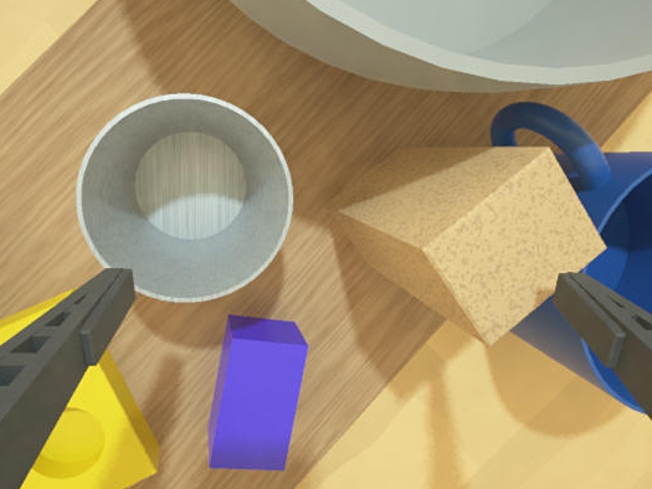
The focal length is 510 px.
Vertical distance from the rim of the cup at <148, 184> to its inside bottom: 6 centimeters
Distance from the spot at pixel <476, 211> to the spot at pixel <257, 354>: 11 centimeters
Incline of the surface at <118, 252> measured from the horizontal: 82°
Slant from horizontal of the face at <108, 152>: 82°
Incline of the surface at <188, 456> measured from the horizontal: 0°
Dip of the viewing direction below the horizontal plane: 72°
